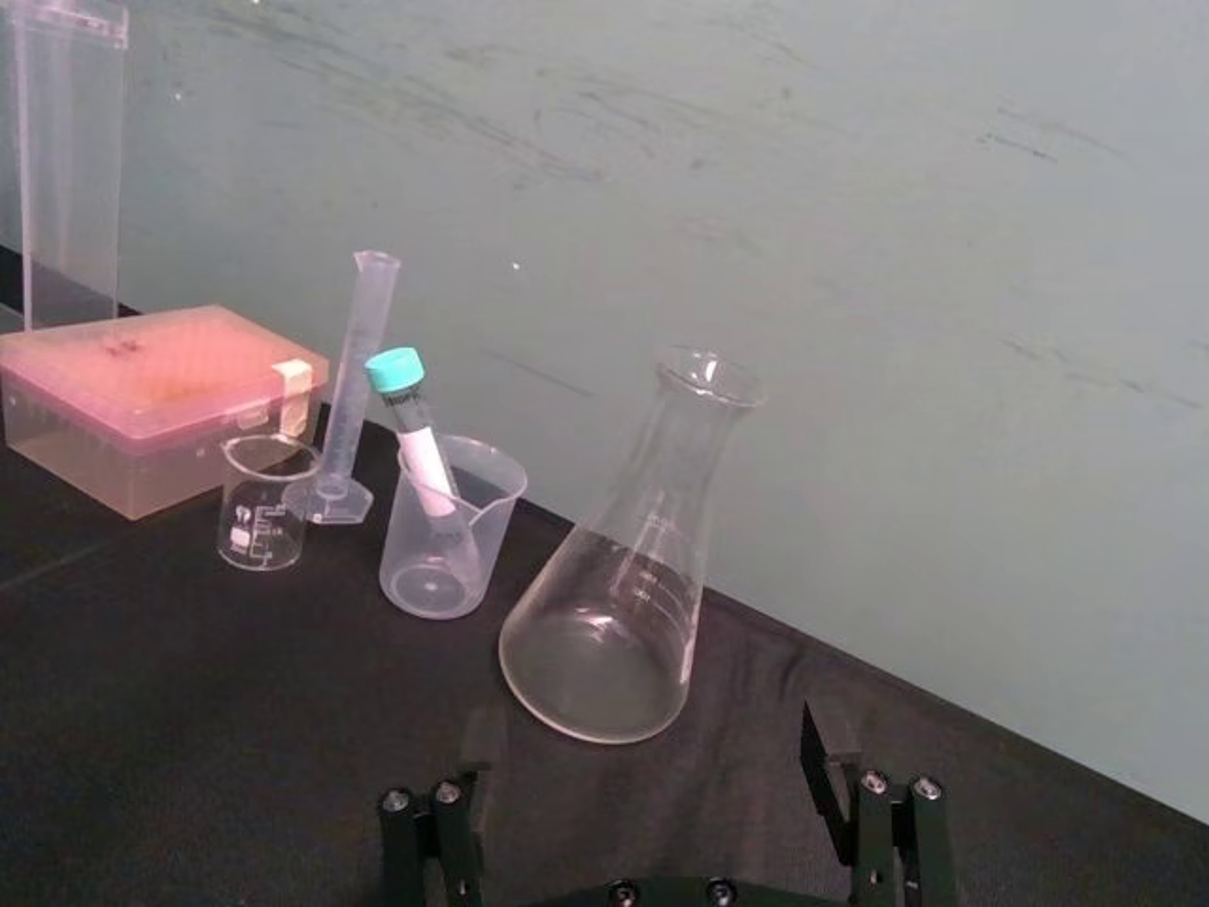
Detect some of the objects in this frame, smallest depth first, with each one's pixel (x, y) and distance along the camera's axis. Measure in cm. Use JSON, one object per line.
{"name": "clear plastic beaker", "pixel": [269, 479], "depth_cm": 30.0}
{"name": "clear plastic container", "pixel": [135, 412], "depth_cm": 30.6}
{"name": "clear plastic beaker", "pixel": [441, 550], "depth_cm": 31.8}
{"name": "glass erlenmeyer flask", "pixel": [599, 647], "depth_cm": 32.1}
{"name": "clear plastic container", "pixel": [65, 72], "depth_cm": 32.4}
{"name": "plastic graduated cylinder", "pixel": [337, 497], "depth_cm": 37.4}

